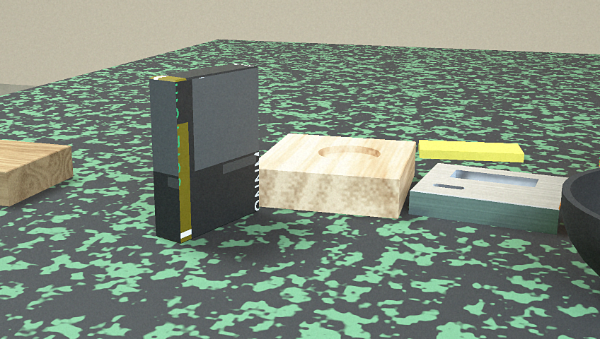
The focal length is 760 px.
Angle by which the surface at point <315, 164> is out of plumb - 90°
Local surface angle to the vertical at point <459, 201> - 0°
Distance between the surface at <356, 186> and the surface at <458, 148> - 0.146 meters
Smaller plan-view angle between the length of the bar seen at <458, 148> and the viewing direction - 83°
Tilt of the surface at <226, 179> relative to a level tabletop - 90°
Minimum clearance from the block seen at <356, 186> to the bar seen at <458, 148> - 0.043 meters
